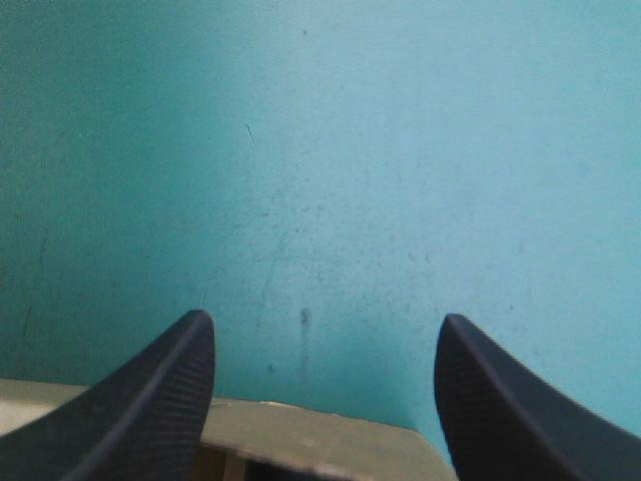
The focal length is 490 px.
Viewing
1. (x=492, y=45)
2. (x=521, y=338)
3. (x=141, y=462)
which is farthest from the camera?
(x=492, y=45)

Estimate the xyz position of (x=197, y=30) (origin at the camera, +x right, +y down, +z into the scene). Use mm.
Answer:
(-95, -147, 392)

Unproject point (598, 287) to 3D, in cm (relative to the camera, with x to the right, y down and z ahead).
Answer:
(17.4, 4.4, 31.2)

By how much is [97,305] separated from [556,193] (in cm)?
31.8

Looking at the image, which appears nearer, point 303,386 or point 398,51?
point 303,386

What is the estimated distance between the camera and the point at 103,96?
384mm

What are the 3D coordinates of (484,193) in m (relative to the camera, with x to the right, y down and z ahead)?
(0.111, -0.016, 0.334)

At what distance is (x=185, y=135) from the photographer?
1.213 ft

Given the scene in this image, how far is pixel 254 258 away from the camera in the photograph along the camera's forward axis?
0.341 m

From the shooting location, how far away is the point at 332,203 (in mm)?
345

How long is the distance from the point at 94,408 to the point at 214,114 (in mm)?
316

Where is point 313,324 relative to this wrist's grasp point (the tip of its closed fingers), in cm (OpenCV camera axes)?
(-0.5, 3.8, 20.4)

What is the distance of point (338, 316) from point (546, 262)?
5.43 inches

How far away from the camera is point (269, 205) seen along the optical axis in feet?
1.147

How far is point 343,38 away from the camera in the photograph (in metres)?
0.379

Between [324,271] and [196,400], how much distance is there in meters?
0.229

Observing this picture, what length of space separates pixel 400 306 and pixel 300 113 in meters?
0.156

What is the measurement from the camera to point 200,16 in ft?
1.296

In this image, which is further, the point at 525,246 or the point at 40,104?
the point at 40,104

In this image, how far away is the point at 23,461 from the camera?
0.061m

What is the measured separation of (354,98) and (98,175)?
196mm

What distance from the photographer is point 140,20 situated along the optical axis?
39.8cm

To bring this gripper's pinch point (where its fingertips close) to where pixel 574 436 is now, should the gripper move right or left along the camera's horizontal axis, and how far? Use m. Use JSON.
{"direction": "right", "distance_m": 0.035}

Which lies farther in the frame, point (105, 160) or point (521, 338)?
point (105, 160)

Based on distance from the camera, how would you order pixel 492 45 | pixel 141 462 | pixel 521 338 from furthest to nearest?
1. pixel 492 45
2. pixel 521 338
3. pixel 141 462

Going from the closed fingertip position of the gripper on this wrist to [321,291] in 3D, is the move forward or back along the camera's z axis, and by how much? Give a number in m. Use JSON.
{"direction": "forward", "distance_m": 0.209}

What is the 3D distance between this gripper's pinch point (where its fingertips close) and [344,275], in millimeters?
211
